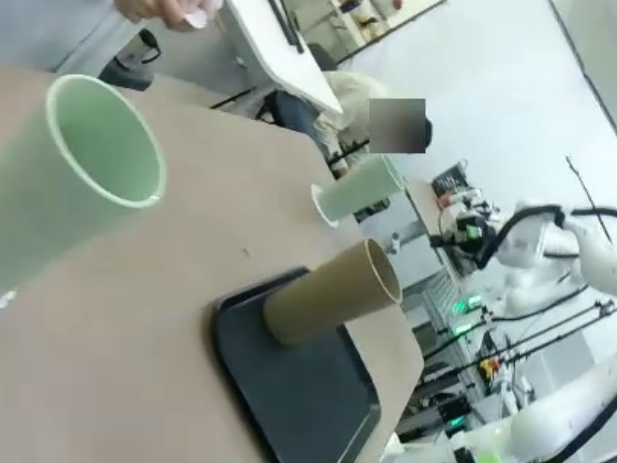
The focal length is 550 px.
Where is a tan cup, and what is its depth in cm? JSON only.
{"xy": [354, 284], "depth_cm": 61.9}
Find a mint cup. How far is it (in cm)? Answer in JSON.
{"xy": [94, 131], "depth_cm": 31.7}
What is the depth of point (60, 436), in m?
0.34
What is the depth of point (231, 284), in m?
0.65
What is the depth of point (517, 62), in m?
3.33
